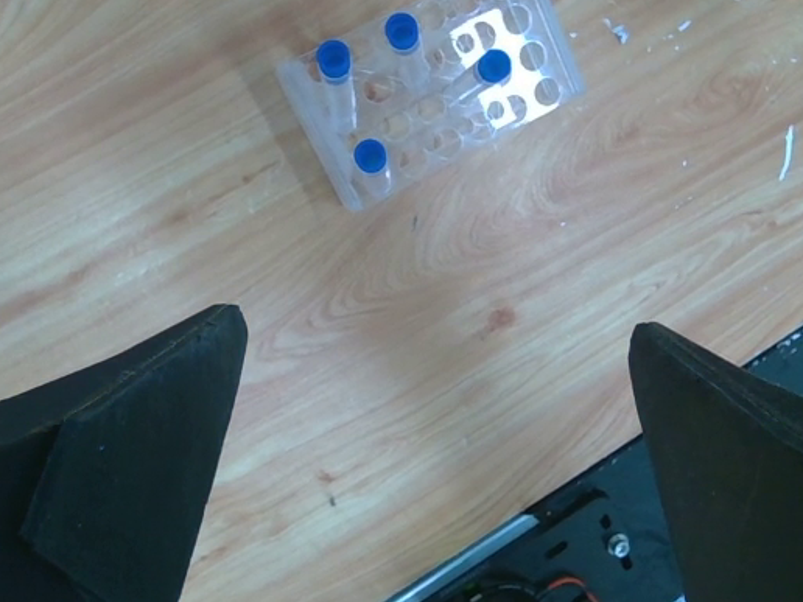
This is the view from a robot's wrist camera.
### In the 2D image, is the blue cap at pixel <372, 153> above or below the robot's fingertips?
In the 2D image, the blue cap at pixel <372, 153> is above the robot's fingertips.

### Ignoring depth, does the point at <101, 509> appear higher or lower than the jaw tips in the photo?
The point at <101, 509> is lower in the photo.

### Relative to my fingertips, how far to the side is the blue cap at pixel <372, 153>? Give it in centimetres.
Measured sideways from the fingers, the position of the blue cap at pixel <372, 153> is 2.7 centimeters to the left.

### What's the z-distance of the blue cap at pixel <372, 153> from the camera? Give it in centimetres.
In this image, the depth of the blue cap at pixel <372, 153> is roughly 26.6 centimeters.

